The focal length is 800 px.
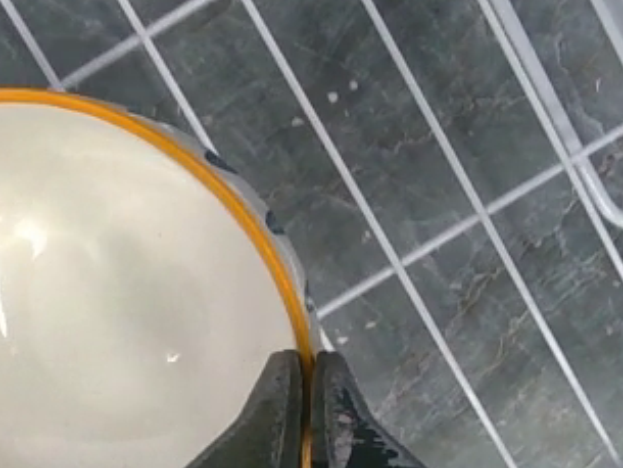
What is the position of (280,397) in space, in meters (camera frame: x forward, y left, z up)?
(0.114, 0.004, -0.023)

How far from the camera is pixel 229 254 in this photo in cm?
18.0

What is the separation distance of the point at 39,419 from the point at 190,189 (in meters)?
0.067

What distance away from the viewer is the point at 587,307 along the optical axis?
0.864ft

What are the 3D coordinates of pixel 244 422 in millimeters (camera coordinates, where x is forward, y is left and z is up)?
(105, 9, -25)

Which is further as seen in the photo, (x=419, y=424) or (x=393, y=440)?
(x=419, y=424)

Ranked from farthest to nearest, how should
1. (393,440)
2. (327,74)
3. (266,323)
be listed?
(327,74) > (266,323) > (393,440)

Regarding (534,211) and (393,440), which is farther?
(534,211)

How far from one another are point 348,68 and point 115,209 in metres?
0.099

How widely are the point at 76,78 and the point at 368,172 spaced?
94mm

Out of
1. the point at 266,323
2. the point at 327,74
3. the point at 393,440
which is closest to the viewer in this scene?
the point at 393,440

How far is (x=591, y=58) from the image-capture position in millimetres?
255

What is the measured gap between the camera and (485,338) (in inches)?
10.33

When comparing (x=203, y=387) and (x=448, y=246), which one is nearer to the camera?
(x=203, y=387)

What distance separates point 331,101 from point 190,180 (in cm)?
8.9

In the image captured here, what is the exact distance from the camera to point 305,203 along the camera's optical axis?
25.4cm

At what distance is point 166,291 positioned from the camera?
19.0cm

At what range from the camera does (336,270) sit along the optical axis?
257 mm

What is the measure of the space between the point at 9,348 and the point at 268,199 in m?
0.095

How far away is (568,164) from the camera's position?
0.732 ft

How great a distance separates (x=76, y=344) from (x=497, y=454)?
0.150m

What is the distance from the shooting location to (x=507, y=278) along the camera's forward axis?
0.261 metres

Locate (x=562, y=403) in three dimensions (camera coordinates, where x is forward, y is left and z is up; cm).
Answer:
(26.6, -8.5, -5.7)
